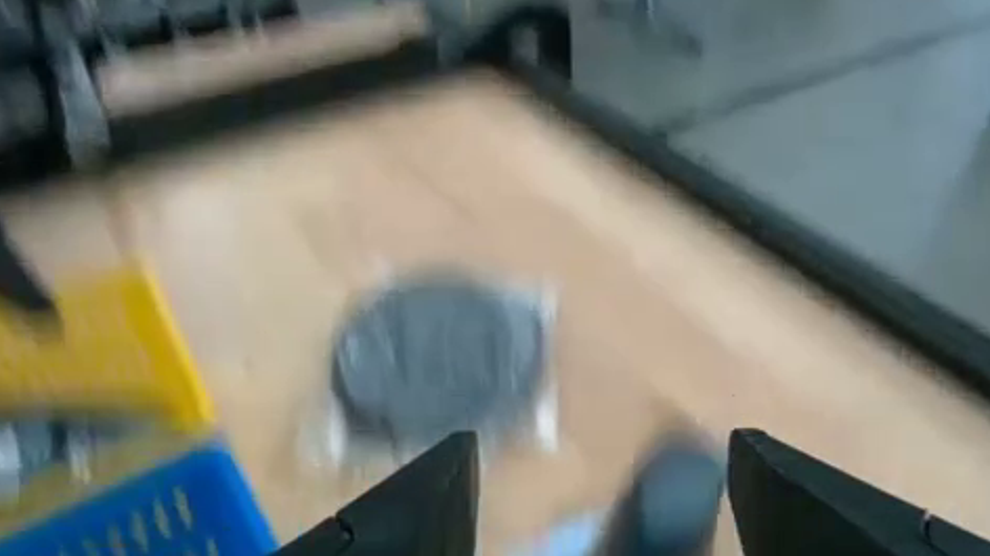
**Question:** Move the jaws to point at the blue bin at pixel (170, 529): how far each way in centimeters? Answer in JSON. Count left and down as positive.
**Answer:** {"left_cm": 12.8, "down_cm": 7.8}

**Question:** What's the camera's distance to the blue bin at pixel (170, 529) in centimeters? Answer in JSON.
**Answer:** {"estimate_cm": 21.7}

